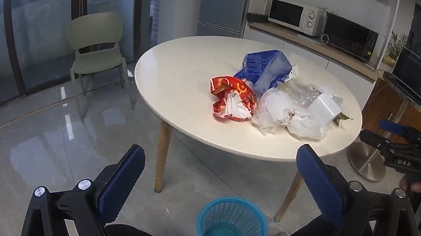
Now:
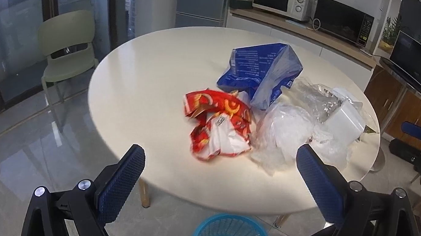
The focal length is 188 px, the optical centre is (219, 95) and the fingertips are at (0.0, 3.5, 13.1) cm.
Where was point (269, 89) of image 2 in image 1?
[267, 81]
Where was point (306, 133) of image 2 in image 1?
[288, 105]
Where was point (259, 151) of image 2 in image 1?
[257, 116]
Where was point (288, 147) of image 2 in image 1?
[275, 113]
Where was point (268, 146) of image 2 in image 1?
[262, 111]
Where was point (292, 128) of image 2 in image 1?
[279, 102]
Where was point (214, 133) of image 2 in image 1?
[229, 102]
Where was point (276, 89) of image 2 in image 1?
[273, 82]
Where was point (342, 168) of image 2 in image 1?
[319, 139]
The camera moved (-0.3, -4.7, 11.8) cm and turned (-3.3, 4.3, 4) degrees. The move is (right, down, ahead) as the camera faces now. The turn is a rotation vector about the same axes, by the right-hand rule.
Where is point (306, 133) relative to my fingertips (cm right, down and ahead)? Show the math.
Match in image 1: (288, 105)
Lens distortion: large, but it mostly cancels out here
Without the rotation = (288, 105) rotated by (3.3, -4.3, -4) degrees = (272, 90)
Shift in y = 90 − 133 = -43 px
Pixels from centre = 90 − 95 = -5 px
Depth = (focal length × move down − pixels from centre × move ahead) / shift = (188 × (-4.7) − (-5) × 11.8) / (-43) = (-883.6 − (-59)) / (-43) = -824.6 / (-43) = 19.2 cm
Right of the camera ≈ 9.7 cm
Down from the camera ≈ 4.3 cm
From the fingertips = (right, down, depth) − fingertips = (9.7, 4.3, 19.2) − (0.0, 3.5, 13.1) = (9.7, 0.8, 6.1) cm
If I closed now, would that point be between the fingertips? no
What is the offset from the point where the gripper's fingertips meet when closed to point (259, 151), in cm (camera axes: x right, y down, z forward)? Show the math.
Match in image 1: (257, 116)
Lens distortion: small
Without the rotation = (257, 116) rotated by (3.3, -4.3, -4) degrees = (243, 103)
Shift in y = 103 − 151 = -48 px
Pixels from centre = 103 − 95 = 8 px
Depth = (focal length × move down − pixels from centre × move ahead) / shift = (188 × (-4.7) − 8 × 11.8) / (-48) = (-883.6 − 94.4) / (-48) = -978 / (-48) = 20.4 cm
Right of the camera ≈ 4.5 cm
Down from the camera ≈ 6.4 cm
From the fingertips = (right, down, depth) − fingertips = (4.5, 6.4, 20.4) − (0.0, 3.5, 13.1) = (4.5, 2.9, 7.3) cm
If I closed now, would that point be between the fingertips? no
